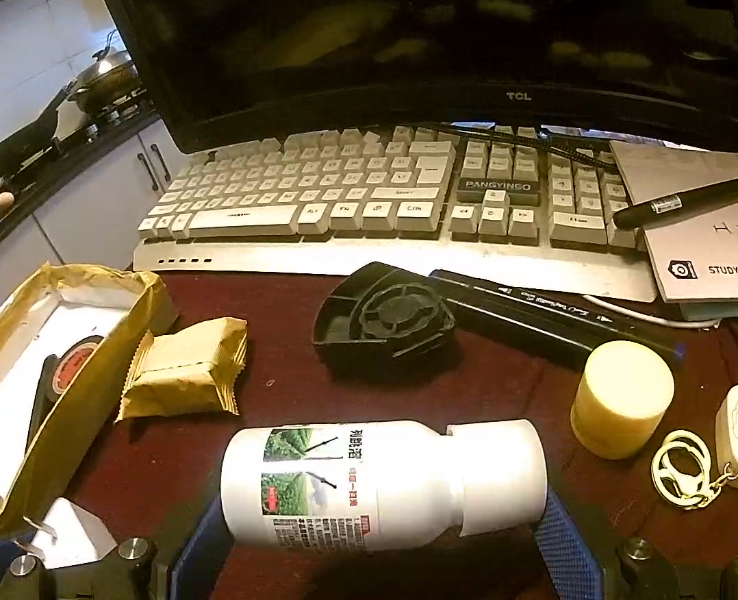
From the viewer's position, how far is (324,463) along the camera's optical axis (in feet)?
0.290

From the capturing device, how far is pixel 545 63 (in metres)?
0.256

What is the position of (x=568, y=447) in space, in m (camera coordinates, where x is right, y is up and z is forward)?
(0.082, -0.058, 0.151)

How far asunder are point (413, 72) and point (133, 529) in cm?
35.2

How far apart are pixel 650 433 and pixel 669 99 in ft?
0.836

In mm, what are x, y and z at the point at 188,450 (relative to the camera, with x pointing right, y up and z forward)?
(-91, -73, 188)

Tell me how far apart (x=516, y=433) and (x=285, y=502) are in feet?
0.185

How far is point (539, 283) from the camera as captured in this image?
22.3 cm

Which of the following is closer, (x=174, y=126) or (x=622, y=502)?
(x=622, y=502)

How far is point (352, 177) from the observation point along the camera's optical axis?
0.301 meters

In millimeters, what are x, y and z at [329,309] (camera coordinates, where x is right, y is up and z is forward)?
(-19, -4, 209)

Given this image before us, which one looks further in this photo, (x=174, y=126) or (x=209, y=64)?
(x=174, y=126)

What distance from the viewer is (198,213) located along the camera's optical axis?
1.077ft

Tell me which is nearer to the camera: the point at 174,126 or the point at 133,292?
the point at 133,292

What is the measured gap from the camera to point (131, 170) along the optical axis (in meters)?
0.979

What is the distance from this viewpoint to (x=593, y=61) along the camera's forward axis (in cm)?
23.9

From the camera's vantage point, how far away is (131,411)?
19.7 cm

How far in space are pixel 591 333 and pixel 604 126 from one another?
19.5 cm

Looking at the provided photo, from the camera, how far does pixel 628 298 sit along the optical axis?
20.3cm

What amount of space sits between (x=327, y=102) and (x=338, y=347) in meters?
0.246

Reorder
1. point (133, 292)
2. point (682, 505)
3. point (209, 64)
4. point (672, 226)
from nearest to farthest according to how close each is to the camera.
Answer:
point (682, 505)
point (672, 226)
point (133, 292)
point (209, 64)

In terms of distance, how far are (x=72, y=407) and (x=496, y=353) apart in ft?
0.749

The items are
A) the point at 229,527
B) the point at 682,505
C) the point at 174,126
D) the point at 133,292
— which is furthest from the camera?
the point at 174,126
